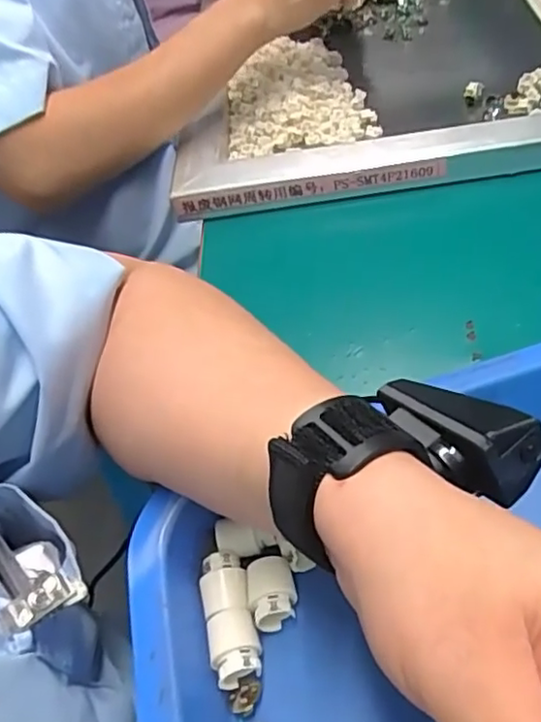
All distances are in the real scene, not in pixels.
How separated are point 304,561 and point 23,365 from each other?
0.148 meters

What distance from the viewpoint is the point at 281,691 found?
26.6 centimetres

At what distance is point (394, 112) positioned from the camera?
569mm

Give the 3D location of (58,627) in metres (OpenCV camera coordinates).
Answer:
(-0.082, 0.106, 0.261)

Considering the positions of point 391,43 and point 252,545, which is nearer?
point 252,545

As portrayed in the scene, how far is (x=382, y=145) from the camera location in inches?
18.86

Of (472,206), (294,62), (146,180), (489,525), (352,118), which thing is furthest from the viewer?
(146,180)

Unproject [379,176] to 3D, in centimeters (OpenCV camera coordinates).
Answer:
(8.6, -14.2, 47.2)

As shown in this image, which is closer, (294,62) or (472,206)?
(472,206)

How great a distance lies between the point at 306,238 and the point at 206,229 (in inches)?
3.27

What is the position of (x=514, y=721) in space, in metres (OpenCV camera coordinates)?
(0.053, 0.078, 0.128)

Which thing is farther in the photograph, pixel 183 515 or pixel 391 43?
pixel 391 43

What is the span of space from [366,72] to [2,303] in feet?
1.582

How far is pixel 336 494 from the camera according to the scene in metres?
0.188

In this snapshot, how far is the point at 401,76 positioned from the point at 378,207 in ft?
0.655

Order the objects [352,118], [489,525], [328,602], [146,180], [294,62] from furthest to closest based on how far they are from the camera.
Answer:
[146,180], [294,62], [352,118], [328,602], [489,525]

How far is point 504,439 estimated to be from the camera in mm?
206

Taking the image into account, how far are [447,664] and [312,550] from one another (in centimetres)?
7.8

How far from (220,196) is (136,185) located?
0.231 m

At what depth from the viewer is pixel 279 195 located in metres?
0.485

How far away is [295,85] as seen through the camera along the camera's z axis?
1.874 ft

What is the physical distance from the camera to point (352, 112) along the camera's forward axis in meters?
0.548

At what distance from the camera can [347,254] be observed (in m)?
0.541
